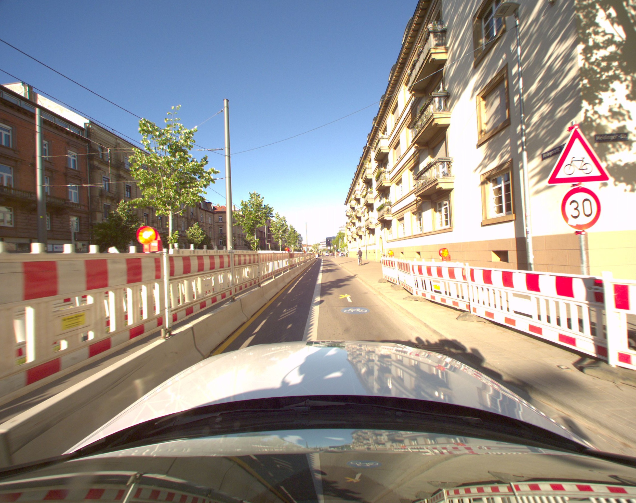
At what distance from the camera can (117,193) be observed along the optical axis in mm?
33666

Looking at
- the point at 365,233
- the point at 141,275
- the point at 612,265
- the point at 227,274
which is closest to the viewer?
the point at 141,275

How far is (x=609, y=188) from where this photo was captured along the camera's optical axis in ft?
19.2

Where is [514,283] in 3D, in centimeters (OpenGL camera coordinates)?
(303, -51, -376)

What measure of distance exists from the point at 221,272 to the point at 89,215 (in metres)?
37.3

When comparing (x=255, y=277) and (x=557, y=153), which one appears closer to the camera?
(x=557, y=153)

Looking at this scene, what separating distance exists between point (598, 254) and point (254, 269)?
8.78 metres

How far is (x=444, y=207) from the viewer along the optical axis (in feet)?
43.3

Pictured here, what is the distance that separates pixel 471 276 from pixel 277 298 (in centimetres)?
549

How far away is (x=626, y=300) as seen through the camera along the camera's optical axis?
2.42 m

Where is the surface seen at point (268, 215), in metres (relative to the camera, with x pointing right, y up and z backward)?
(-4.01, 2.56, -17.81)

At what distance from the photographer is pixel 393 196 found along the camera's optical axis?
21.9 meters

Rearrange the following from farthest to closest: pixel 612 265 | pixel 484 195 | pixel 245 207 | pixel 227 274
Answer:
pixel 245 207, pixel 484 195, pixel 612 265, pixel 227 274

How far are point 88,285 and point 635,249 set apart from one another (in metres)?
10.3

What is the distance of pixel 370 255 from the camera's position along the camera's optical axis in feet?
114

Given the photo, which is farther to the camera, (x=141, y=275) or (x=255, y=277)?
(x=255, y=277)

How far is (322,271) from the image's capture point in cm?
1880

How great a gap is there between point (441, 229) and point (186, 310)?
13.0m

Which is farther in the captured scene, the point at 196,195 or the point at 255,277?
the point at 196,195

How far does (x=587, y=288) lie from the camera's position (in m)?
2.76

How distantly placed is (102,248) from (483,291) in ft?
120

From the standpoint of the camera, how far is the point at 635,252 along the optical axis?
578 centimetres

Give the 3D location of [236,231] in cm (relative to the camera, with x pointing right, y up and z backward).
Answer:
(-2835, 588, -7831)
